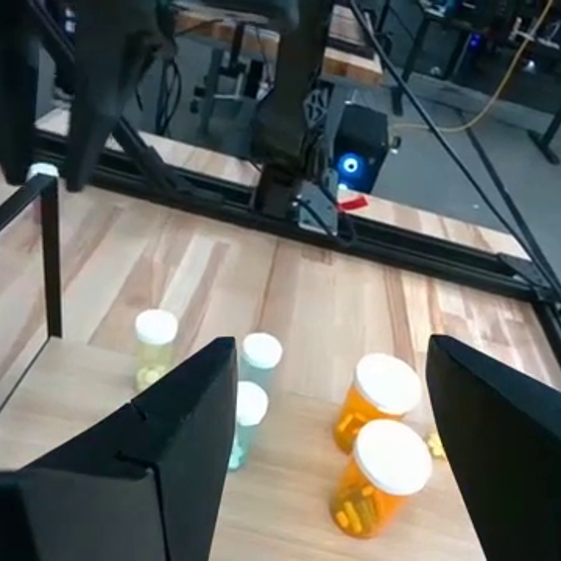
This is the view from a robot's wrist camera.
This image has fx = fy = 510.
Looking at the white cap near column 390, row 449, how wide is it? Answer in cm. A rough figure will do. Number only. 4
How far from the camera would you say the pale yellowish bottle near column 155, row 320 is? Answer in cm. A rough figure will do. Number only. 33
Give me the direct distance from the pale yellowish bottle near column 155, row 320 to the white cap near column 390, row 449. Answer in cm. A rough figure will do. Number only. 16
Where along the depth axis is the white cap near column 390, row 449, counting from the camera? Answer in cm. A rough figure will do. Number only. 29
